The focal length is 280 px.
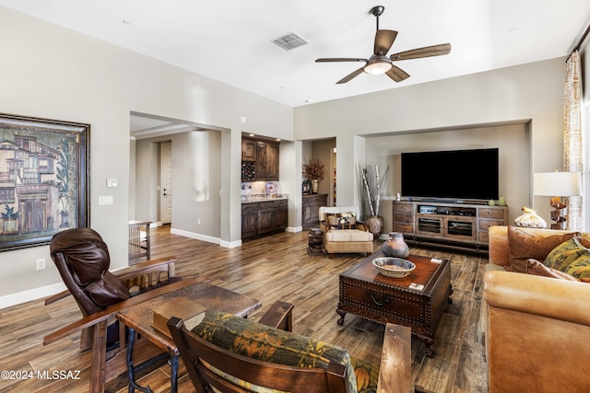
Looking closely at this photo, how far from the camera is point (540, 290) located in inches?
56.3

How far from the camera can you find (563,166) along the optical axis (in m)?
4.11

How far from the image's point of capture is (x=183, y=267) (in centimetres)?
441

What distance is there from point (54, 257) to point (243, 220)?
14.7ft

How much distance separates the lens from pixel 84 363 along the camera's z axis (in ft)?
7.01

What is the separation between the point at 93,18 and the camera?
3.25m

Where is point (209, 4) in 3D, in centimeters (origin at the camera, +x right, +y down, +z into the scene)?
(-91, -205, 298)

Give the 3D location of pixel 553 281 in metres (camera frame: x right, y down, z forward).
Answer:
(1.32, 0.43, 1.43)

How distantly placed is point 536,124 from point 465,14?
2.49 m

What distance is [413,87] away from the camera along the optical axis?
5500mm

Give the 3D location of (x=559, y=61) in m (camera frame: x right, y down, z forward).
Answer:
(4.01, -2.06, 4.26)

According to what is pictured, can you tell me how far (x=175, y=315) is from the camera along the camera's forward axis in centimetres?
142

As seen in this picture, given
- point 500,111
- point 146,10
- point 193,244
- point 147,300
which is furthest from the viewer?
point 193,244

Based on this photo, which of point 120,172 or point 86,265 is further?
point 120,172

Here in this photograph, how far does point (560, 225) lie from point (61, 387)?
5.05m

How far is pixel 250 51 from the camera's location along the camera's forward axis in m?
4.07

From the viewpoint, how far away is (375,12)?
3.07 meters

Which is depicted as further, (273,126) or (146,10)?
(273,126)

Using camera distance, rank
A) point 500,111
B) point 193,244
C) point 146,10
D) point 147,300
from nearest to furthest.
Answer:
point 147,300, point 146,10, point 500,111, point 193,244

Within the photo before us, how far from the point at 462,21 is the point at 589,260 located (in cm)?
290

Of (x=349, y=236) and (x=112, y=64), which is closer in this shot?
(x=112, y=64)

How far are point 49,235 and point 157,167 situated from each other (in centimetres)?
525

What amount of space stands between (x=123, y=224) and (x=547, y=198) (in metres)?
6.49
